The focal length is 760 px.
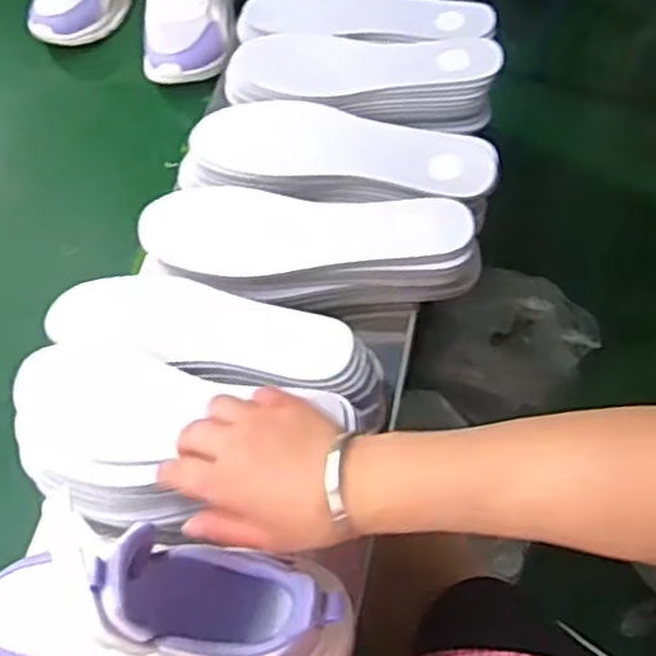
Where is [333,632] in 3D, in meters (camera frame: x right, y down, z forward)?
(0.004, 0.183, 0.463)

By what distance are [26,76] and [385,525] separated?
0.677 metres

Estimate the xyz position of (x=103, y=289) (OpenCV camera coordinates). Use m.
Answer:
(-0.160, -0.028, 0.548)

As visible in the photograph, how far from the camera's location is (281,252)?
1.861 feet

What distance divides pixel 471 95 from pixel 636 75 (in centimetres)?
140.9

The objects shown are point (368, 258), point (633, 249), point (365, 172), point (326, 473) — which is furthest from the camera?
point (633, 249)

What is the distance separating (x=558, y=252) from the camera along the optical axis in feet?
5.061

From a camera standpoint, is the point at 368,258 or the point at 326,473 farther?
the point at 368,258

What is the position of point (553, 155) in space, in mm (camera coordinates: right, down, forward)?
(444, -339, 1482)

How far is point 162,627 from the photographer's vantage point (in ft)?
1.511

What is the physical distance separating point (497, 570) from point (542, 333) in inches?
18.31

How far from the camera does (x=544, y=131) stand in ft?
4.839

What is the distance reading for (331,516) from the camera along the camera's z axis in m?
0.380

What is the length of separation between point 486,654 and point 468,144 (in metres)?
0.395

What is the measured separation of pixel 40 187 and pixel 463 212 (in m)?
0.417

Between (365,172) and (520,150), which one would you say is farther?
(520,150)

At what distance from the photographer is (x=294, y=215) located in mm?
582

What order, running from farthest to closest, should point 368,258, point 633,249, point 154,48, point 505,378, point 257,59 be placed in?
point 633,249 → point 505,378 → point 154,48 → point 257,59 → point 368,258

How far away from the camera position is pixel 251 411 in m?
0.418

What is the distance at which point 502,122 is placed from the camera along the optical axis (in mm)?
1510

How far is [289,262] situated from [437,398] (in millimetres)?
718

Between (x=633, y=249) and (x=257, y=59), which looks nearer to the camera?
(x=257, y=59)

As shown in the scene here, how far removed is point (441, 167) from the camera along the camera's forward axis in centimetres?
61.3
